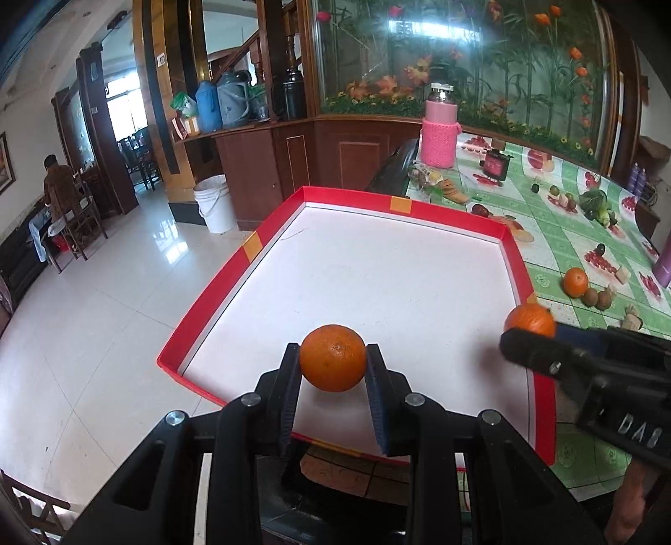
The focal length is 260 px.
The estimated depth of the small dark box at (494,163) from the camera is 426 mm.
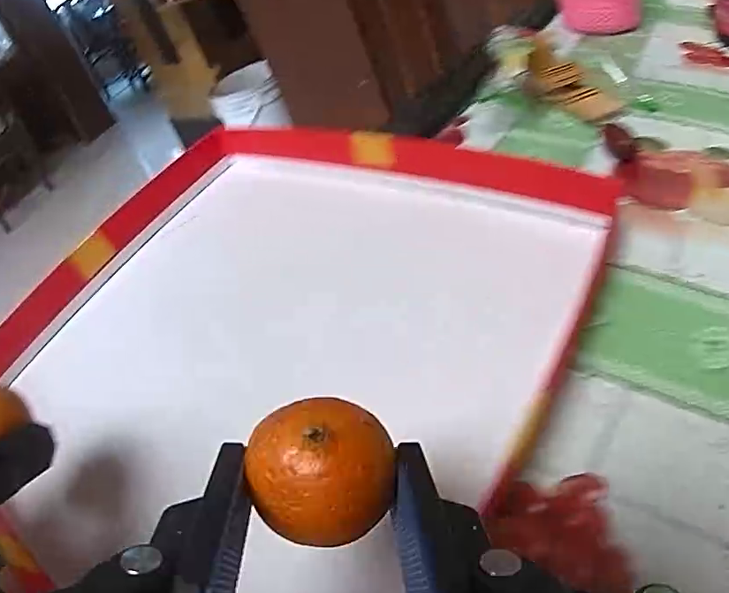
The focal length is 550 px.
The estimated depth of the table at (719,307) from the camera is 193 mm.
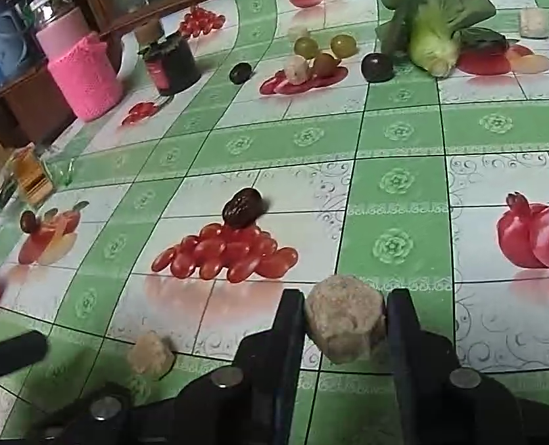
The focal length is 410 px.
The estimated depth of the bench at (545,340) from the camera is 136 mm.
